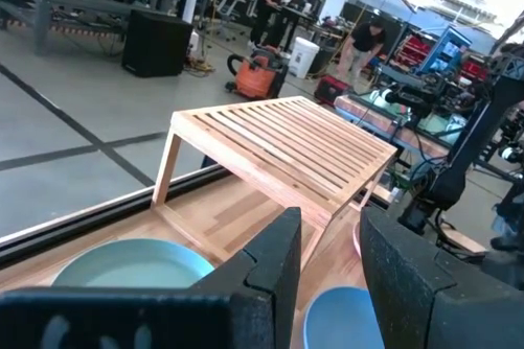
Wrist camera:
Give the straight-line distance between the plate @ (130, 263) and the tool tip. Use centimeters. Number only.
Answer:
40.0
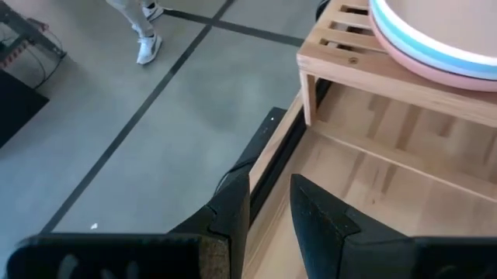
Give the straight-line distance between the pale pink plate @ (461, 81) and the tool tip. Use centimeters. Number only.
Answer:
18.0
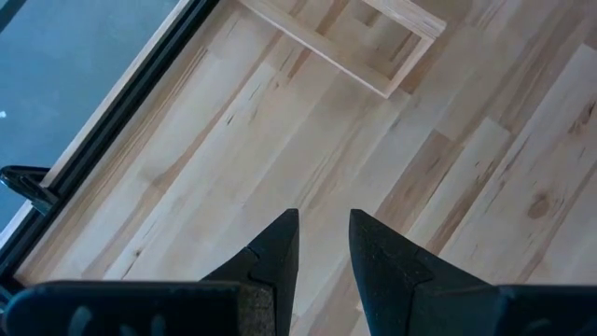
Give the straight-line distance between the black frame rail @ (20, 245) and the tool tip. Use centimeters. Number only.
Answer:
43.8
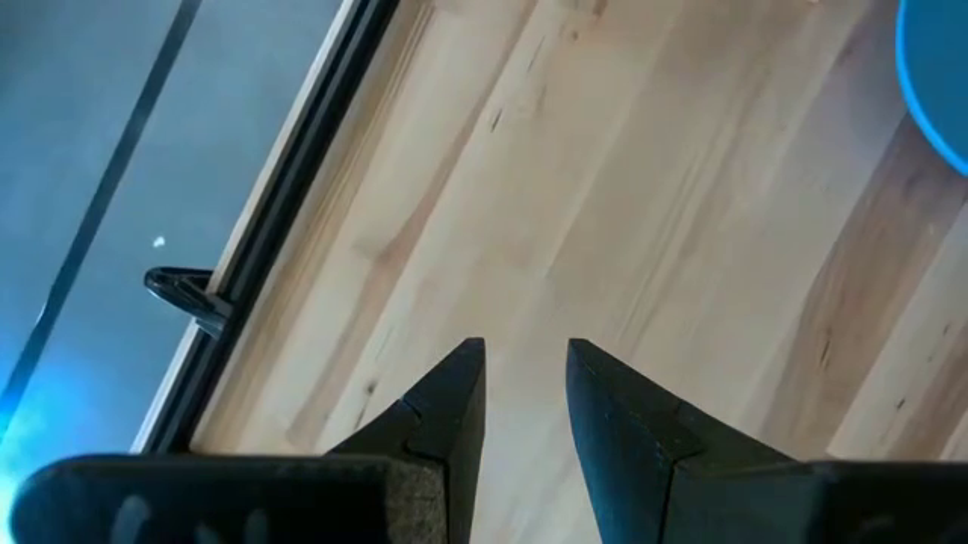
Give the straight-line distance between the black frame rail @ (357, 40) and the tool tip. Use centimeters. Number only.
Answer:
30.9
